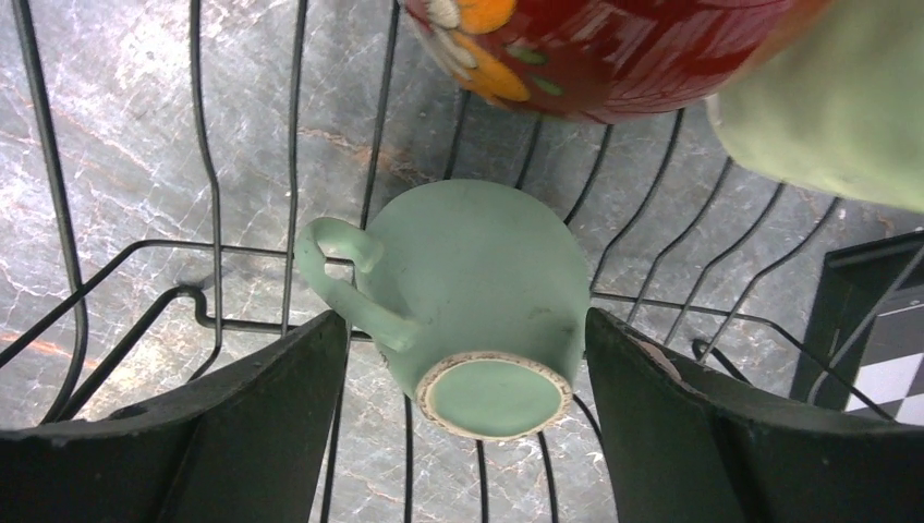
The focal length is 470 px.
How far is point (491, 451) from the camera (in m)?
0.297
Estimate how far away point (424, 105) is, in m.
0.184
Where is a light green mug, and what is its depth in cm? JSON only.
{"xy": [466, 302], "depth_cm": 13.0}
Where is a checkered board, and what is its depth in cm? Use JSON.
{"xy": [890, 376], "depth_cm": 25.6}
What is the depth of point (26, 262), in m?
0.192
